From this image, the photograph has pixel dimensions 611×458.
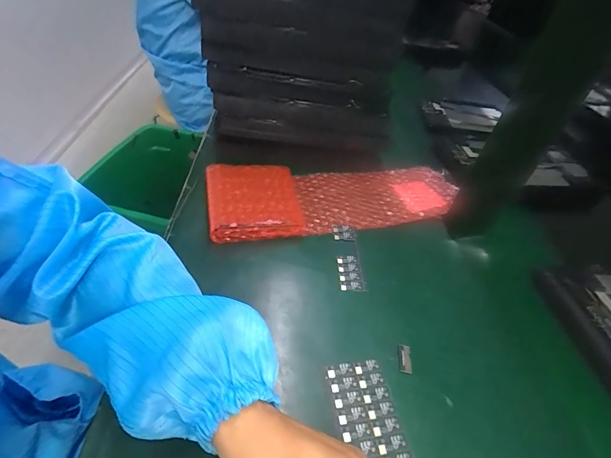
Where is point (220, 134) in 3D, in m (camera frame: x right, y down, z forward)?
(-0.122, -0.136, 0.483)

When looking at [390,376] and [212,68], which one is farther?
[212,68]

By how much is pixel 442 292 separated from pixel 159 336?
0.286 metres

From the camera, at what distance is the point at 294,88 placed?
434 mm

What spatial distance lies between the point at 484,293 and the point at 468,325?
0.046 meters

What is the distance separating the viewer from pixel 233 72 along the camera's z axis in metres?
0.431

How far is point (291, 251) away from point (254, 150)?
0.178m

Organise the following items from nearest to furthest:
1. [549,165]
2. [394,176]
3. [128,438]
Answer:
1. [128,438]
2. [394,176]
3. [549,165]

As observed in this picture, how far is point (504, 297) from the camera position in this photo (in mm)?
364

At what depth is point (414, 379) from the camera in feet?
0.973

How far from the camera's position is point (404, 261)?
388mm

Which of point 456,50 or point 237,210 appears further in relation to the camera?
point 456,50

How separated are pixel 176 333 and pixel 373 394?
0.173 metres

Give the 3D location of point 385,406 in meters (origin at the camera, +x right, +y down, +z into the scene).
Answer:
(0.066, 0.146, 0.275)

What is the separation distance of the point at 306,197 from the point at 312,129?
3.94 inches

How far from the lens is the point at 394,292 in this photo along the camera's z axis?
0.361m

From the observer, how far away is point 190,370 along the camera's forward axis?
0.624 feet

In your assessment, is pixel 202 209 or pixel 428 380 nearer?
pixel 428 380

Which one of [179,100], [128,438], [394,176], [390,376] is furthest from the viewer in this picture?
[179,100]

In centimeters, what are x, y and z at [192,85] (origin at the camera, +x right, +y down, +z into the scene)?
(-35.6, -45.3, 105.4)

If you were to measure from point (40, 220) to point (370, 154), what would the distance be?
0.396 m

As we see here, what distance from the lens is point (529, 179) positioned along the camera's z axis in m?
0.539

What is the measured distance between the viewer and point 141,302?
0.769ft
